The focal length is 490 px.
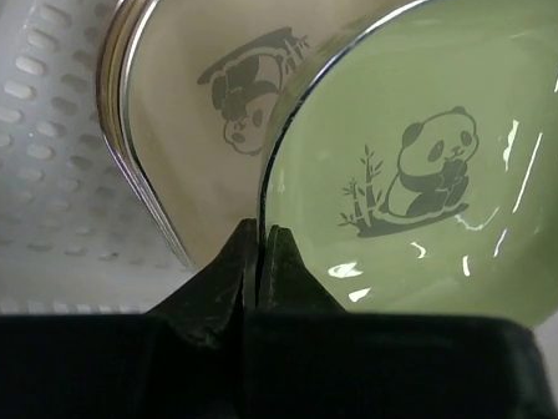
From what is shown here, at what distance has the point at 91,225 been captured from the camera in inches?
8.21

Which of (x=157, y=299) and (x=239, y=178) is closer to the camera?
(x=239, y=178)

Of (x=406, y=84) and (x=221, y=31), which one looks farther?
(x=221, y=31)

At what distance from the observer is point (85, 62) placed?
177mm

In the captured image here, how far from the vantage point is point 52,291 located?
0.205 metres

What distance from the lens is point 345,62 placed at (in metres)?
0.140

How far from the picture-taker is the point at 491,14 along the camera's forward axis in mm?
145

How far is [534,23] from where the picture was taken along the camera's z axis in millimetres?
154

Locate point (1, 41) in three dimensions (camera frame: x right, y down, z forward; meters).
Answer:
(-0.091, -0.055, 0.157)

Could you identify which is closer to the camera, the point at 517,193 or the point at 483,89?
the point at 483,89

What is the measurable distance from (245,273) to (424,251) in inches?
4.68

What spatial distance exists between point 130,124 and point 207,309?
0.374ft

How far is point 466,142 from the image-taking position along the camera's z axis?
17.8 centimetres

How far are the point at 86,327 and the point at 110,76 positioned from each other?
0.504ft

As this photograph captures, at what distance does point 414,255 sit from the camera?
0.651 feet

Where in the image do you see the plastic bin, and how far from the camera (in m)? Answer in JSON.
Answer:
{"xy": [11, 125], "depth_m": 0.171}

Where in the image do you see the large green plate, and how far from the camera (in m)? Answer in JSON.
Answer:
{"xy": [472, 150], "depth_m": 0.182}

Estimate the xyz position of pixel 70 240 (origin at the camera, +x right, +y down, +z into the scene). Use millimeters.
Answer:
(-87, 13, 205)
